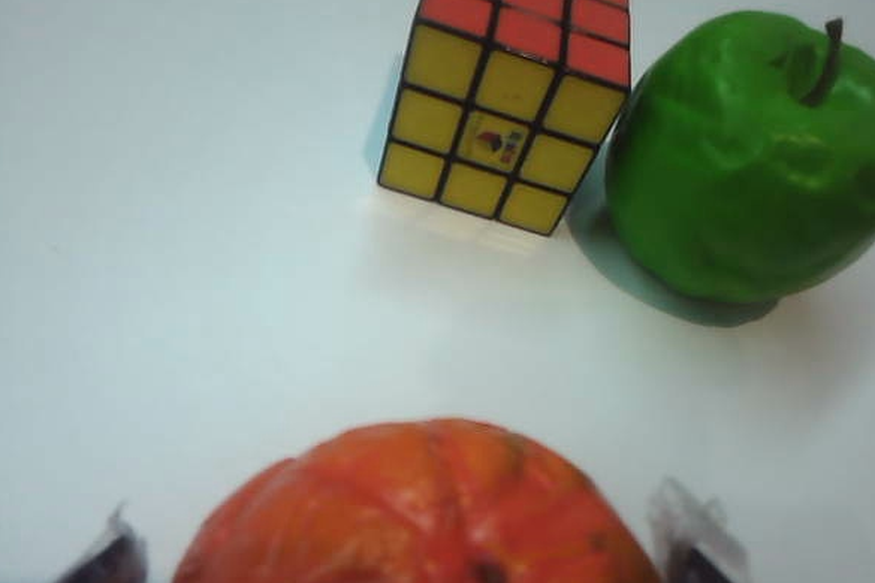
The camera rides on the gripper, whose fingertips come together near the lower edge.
(1) how much to move the arm left or right and up or down so it lines up with the fruit at (424, 537)
Report lengths in mm.
Solution: 4 to the right, 8 up
